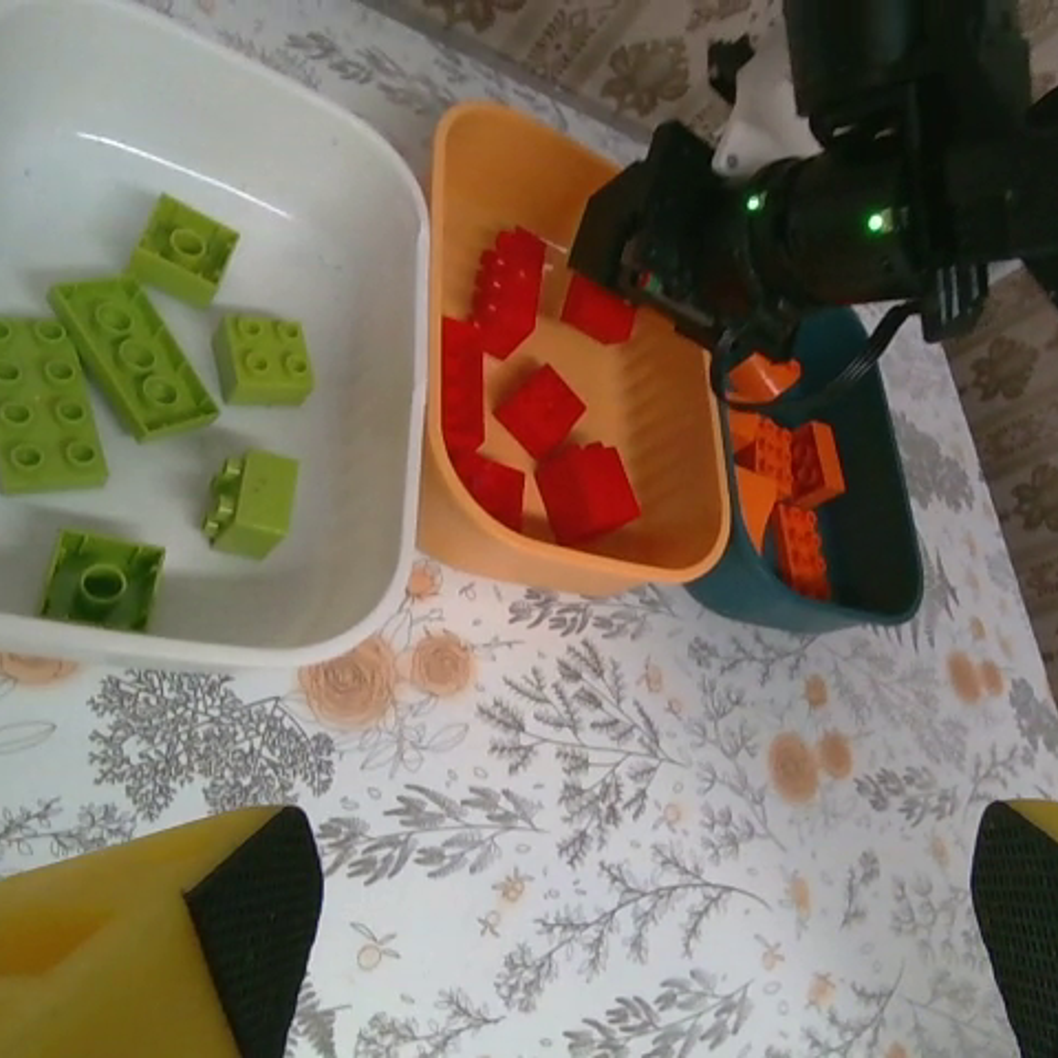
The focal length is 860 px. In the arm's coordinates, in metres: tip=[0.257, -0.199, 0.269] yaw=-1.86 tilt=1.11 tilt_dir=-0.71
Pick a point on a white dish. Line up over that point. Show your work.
White dish: pixel (336, 243)
Where the gripper would land: (130, 948)
Error right in the picture ≈ 0.009 m
Error up in the picture ≈ 0.293 m
Picture right, in the arm's axes = (cos(yaw), sin(yaw)) = (cos(-1.86), sin(-1.86)) = (-0.285, -0.958)
Picture up, in the arm's axes = (-sin(yaw), cos(yaw)) = (0.958, -0.285)
Move = error right * picture right + error up * picture up = 0.009 * (-0.285, -0.958) + 0.293 * (0.958, -0.285) = (0.278, -0.092) m
New position = tip + move = (0.257, -0.199) + (0.278, -0.092) = (0.535, -0.291) m
Distance to move = sqrt(0.278^2 + (-0.092)^2) = 0.293 m
Lined up before the move (within 0.02 m)? 0.293 >= 0.02, so no
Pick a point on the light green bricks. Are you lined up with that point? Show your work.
Light green bricks: pixel (131, 353)
Where the gripper would land: (130, 948)
Error right in the picture ≈ -0.053 m
Error up in the picture ≈ 0.199 m
Picture right, in the arm's axes = (cos(yaw), sin(yaw)) = (cos(-1.86), sin(-1.86)) = (-0.285, -0.958)
Picture up, in the arm's axes = (-sin(yaw), cos(yaw)) = (0.958, -0.285)
Move = error right * picture right + error up * picture up = -0.053 * (-0.285, -0.958) + 0.199 * (0.958, -0.285) = (0.206, -0.006) m
New position = tip + move = (0.257, -0.199) + (0.206, -0.006) = (0.463, -0.205) m
Distance to move = sqrt(0.206^2 + (-0.006)^2) = 0.206 m
Lined up (within 0.02 m)? 0.206 >= 0.02, so no
